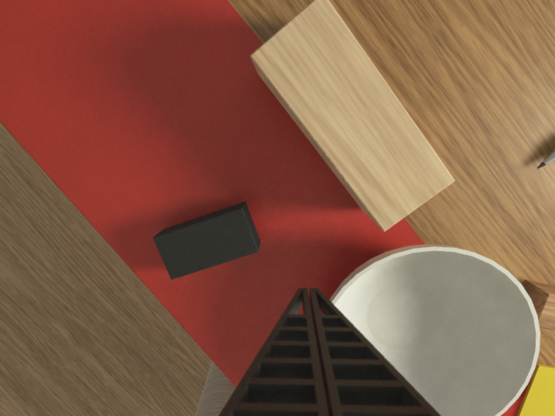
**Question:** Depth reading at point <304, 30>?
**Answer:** 206 mm

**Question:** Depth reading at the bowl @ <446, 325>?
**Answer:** 312 mm

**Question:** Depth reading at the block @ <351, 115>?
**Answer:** 215 mm

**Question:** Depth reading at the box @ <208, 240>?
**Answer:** 277 mm

